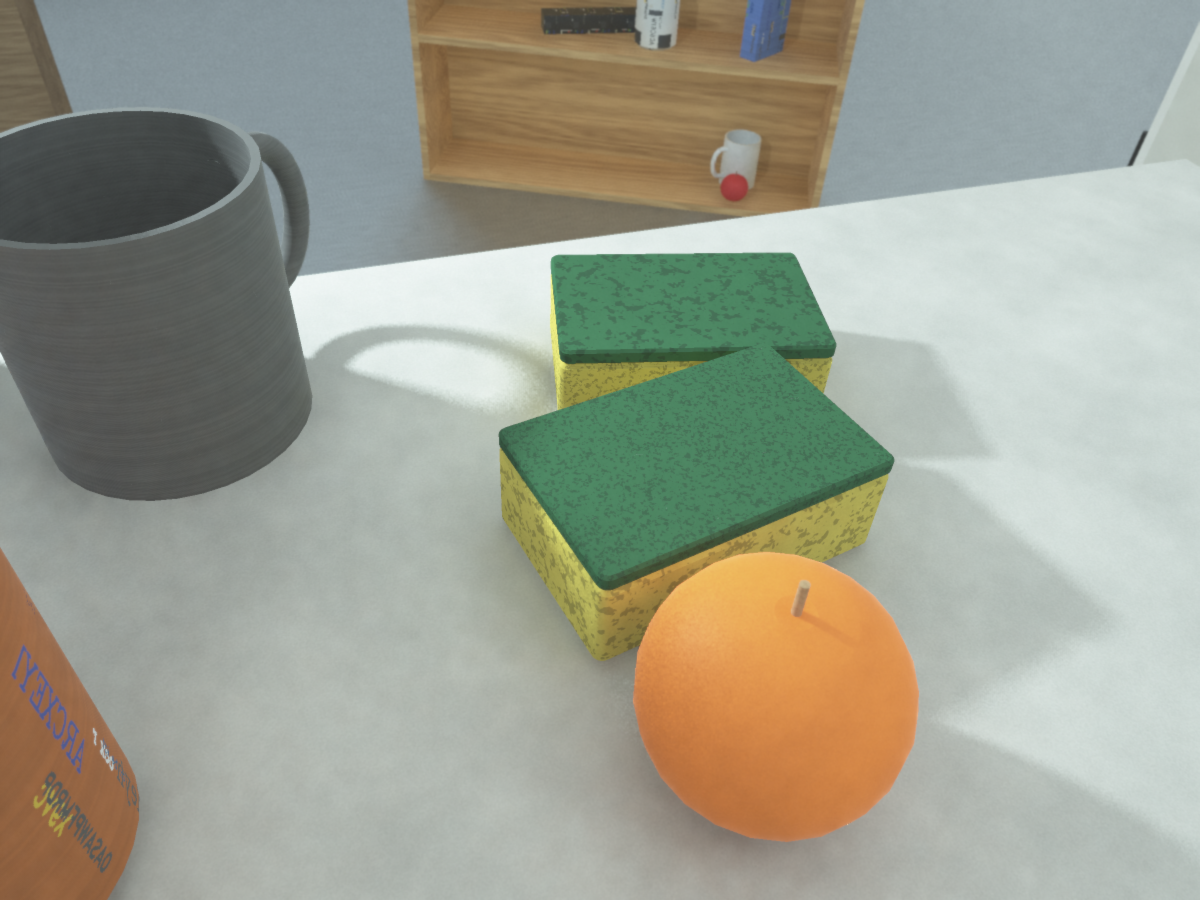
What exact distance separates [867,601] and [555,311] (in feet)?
0.57

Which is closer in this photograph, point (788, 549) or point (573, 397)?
point (788, 549)

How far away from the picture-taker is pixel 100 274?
0.25 m

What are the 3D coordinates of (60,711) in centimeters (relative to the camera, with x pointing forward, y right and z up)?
(18.9, -11.0, -5.3)

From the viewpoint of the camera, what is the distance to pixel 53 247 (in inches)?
9.75

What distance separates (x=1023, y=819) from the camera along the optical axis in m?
0.24

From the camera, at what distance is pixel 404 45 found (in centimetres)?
268.1

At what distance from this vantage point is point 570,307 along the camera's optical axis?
0.34m

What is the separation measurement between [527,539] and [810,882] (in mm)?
126

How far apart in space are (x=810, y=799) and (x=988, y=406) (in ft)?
0.72

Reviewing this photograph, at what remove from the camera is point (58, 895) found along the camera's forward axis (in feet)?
0.65

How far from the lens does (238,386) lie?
0.986ft

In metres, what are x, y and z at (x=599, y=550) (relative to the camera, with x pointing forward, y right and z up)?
(0.253, 0.000, -0.027)

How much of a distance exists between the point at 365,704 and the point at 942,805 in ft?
0.52

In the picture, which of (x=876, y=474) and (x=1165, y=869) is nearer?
(x=1165, y=869)

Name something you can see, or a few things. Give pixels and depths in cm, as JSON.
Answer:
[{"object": "mug", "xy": [157, 311], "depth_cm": 26.8}]

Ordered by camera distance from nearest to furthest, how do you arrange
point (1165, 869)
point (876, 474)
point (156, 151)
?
point (1165, 869), point (876, 474), point (156, 151)

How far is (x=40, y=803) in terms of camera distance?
0.604 ft
